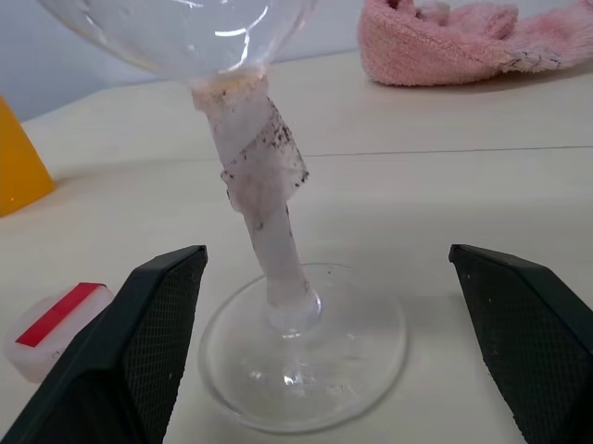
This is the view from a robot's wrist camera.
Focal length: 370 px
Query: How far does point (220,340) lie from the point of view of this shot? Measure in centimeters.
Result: Around 12.2 cm.
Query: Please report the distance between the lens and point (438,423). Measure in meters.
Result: I'd say 0.085 m.
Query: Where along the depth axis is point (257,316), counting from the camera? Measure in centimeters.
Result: Maybe 12.8 cm.
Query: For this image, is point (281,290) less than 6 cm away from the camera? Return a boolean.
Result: False
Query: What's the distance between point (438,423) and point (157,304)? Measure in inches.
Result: Straight line: 2.8 in.
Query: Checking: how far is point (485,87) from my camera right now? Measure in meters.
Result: 0.276 m, roughly.
